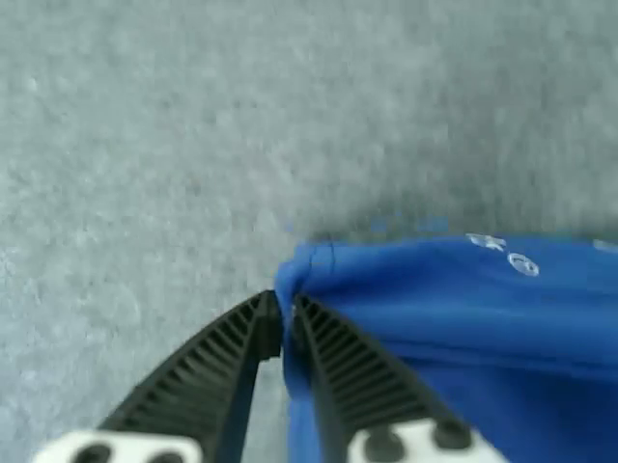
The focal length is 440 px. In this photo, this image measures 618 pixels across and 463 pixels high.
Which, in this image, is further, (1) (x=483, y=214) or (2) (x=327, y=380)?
(1) (x=483, y=214)

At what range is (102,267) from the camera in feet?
0.677

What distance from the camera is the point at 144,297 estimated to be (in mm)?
205

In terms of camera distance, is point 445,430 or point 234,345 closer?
point 445,430

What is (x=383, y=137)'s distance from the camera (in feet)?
0.638

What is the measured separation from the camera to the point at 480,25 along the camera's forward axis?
0.626 feet

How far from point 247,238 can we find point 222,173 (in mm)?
32

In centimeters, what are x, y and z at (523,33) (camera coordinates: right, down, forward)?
(9.6, -8.4, 18.9)

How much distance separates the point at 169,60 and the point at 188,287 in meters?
0.106

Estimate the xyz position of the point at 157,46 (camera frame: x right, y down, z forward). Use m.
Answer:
(-0.066, -0.084, 0.205)

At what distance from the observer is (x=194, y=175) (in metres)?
0.203

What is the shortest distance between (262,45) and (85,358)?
0.167 metres

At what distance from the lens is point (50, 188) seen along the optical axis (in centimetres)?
20.8

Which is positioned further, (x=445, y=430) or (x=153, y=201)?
(x=153, y=201)

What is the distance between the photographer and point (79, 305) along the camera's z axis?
0.680 feet

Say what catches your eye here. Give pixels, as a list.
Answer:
- blue shirt (454, 319)

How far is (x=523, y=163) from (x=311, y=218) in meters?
0.093

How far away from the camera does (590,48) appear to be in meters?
0.187
